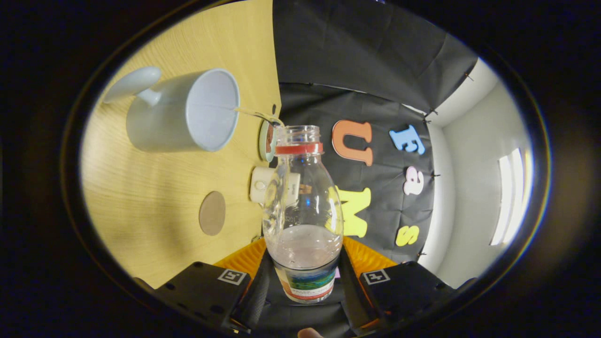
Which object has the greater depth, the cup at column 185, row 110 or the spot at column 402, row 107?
spot at column 402, row 107
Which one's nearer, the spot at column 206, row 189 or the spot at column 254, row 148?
spot at column 206, row 189
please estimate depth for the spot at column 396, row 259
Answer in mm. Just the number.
890
